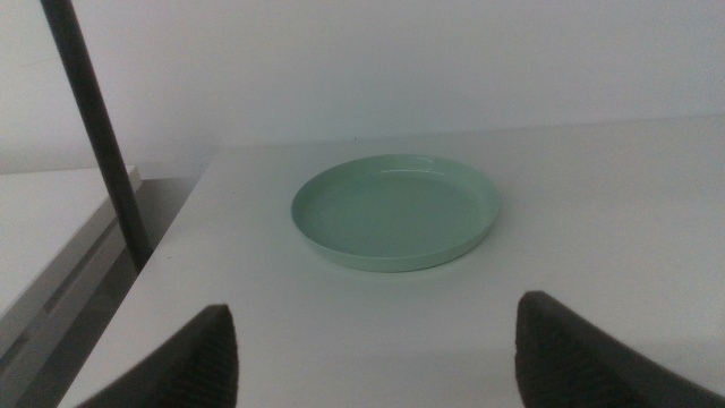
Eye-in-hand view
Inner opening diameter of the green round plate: 18.2 cm
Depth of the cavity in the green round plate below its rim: 1.7 cm
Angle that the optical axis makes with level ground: 29°
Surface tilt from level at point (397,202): 0°
